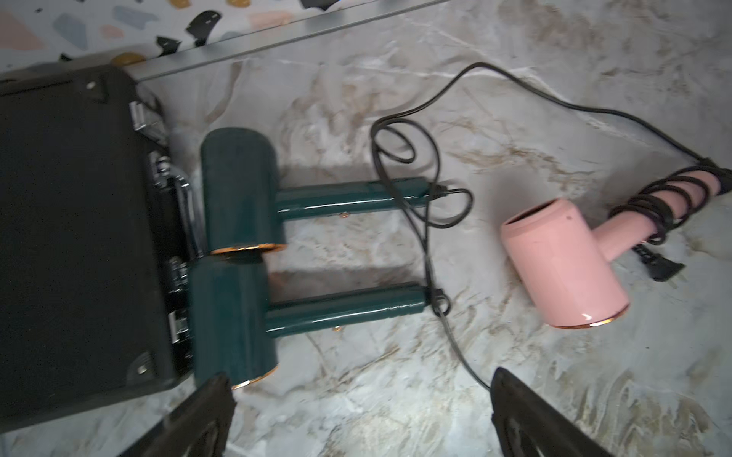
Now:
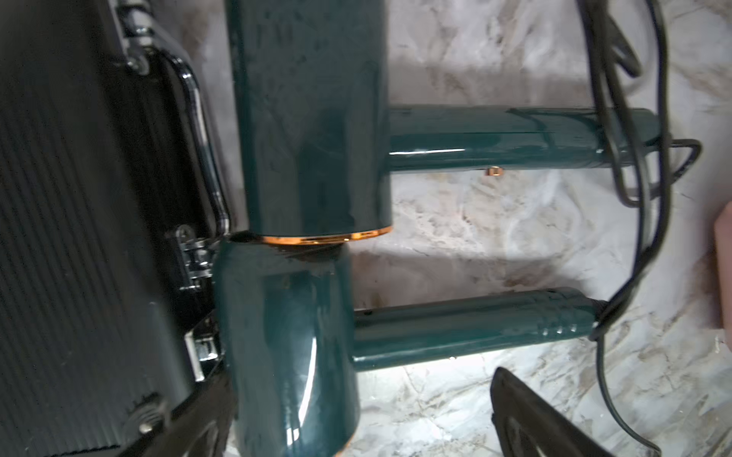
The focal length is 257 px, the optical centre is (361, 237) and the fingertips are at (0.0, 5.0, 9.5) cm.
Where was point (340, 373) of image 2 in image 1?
[256, 331]
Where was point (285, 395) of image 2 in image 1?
[223, 341]
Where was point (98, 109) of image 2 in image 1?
[141, 203]
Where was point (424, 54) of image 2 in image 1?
[309, 162]
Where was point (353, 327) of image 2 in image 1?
[267, 306]
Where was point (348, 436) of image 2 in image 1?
[261, 374]
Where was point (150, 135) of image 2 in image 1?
[163, 214]
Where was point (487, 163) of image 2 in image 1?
[336, 210]
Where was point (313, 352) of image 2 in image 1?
[238, 315]
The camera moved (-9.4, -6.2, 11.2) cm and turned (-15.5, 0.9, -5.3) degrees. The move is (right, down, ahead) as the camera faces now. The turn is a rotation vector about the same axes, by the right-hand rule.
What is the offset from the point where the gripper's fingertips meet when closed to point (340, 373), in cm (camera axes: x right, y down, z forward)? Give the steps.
Match in image 1: (256, 331)
Lens distortion: small
Without the rotation = (256, 331) rotated by (15.5, -0.9, 5.3) degrees = (252, 248)
Parallax in y = 248 - 373 = -125 px
Pixels from centre = 248 - 237 = 11 px
Depth = (focal length * move down - pixels from centre * move ahead) / parallax = (257 * (-6.2) - 11 * 11.2) / (-125) = (-1593.4 - 123.2) / (-125) = -1716.6 / (-125) = 13.7 cm
Right of the camera ~ -1.1 cm
Down from the camera ~ 6.8 cm
From the fingertips = (right, down, depth) - fingertips = (-1.1, 6.8, 13.7) - (0.0, 5.0, 9.5) = (-1.1, 1.8, 4.2) cm
Is that point where the fingertips would close? no
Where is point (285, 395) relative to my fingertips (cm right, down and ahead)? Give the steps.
Match in image 1: (223, 341)
Lens distortion: small
Without the rotation = (223, 341) rotated by (15.5, -0.9, 5.3) degrees = (221, 255)
Parallax in y = 255 - 395 = -140 px
Pixels from centre = 255 - 237 = 18 px
Depth = (focal length * move down - pixels from centre * move ahead) / parallax = (257 * (-6.2) - 18 * 11.2) / (-140) = (-1593.4 - 201.6) / (-140) = -1795 / (-140) = 12.8 cm
Right of the camera ~ -3.8 cm
Down from the camera ~ 7.4 cm
From the fingertips = (right, down, depth) - fingertips = (-3.8, 7.4, 12.8) - (0.0, 5.0, 9.5) = (-3.8, 2.4, 3.3) cm
Is that point where the fingertips would close? no
